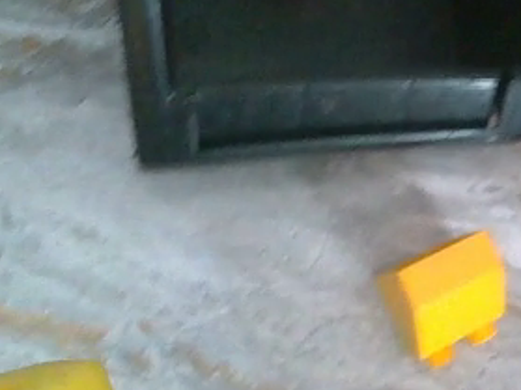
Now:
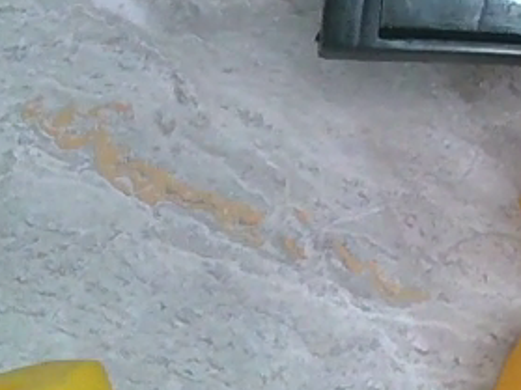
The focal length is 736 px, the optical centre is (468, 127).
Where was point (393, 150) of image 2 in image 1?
[238, 246]
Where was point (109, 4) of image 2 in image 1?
out of view
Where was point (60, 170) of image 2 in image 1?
out of view
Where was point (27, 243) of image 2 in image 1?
out of view
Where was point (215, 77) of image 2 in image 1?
[43, 196]
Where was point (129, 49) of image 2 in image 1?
out of view
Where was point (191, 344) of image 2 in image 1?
out of view
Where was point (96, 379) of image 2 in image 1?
on the gripper
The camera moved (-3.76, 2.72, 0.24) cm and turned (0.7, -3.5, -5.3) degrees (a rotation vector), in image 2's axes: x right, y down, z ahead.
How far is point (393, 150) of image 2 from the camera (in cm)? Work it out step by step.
Same point in image 1: (238, 246)
Lens distortion: small
Without the rotation = (238, 246) rotated by (-0.7, 3.5, 5.3) degrees = (276, 234)
Shift in x = 276 - 393 = -117 px
Pixels from centre = 276 - 468 = -192 px
Depth = (focal length * move right - pixels from centre * move ahead) / shift = (736 * (-3.76) - (-192) * 0.24) / (-117) = (-2767.36 - (-46.08)) / (-117) = -2721.28 / (-117) = 23.3 cm
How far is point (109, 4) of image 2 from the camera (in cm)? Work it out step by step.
Same point in image 1: out of view, so can't triangulate
Depth by eye ≈ 21.4 cm
